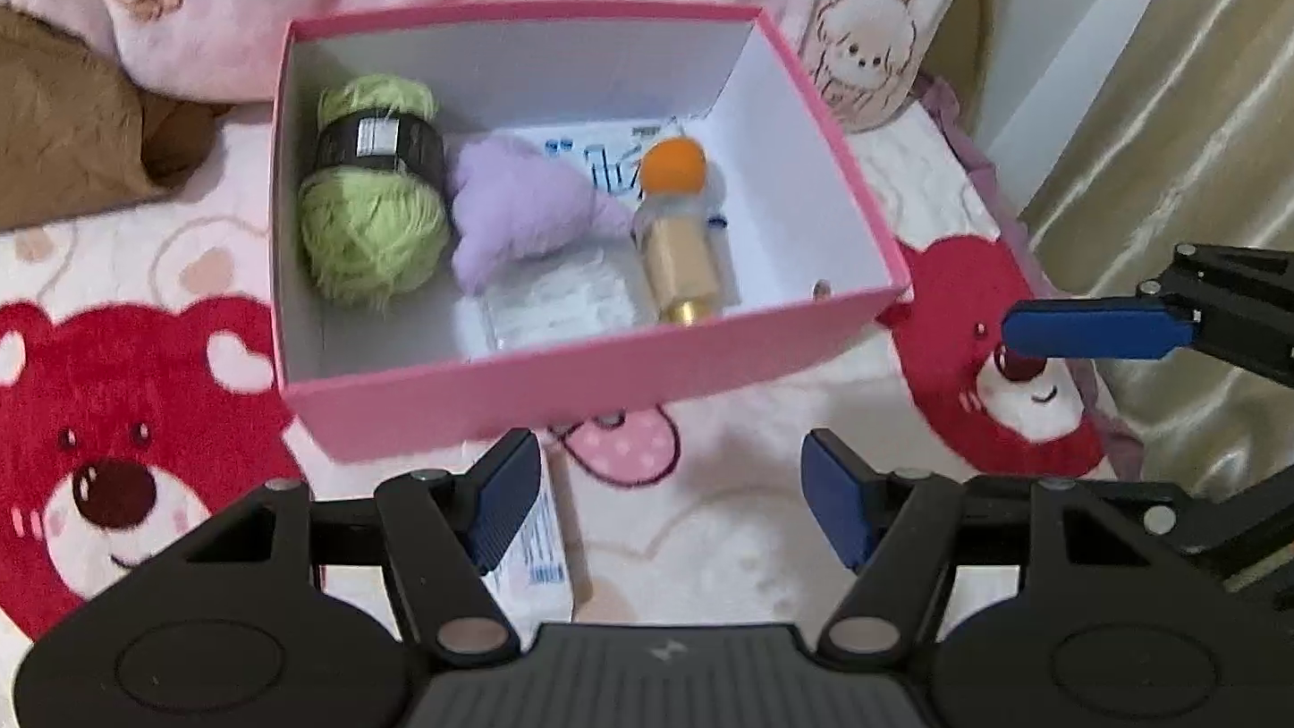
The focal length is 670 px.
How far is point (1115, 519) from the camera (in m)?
0.075
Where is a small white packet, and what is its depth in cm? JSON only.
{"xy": [544, 558], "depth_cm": 27.9}
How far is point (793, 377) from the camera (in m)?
0.382
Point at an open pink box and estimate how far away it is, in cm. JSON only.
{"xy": [569, 384], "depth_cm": 27.9}
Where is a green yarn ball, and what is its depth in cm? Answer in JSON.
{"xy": [372, 218], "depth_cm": 28.7}
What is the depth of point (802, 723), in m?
0.049
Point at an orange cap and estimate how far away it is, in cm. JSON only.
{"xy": [674, 167], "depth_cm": 37.7}
